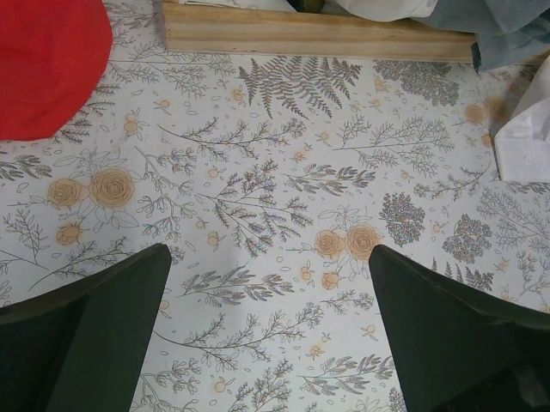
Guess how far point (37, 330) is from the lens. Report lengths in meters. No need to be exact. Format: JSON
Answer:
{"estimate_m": 0.07}
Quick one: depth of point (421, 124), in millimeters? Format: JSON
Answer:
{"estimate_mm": 420}
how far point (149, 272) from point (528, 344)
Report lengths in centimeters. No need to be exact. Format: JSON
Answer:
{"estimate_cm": 12}
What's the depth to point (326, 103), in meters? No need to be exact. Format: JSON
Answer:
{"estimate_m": 0.39}
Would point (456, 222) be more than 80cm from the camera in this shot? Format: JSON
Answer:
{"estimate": false}
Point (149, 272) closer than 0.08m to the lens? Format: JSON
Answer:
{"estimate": false}
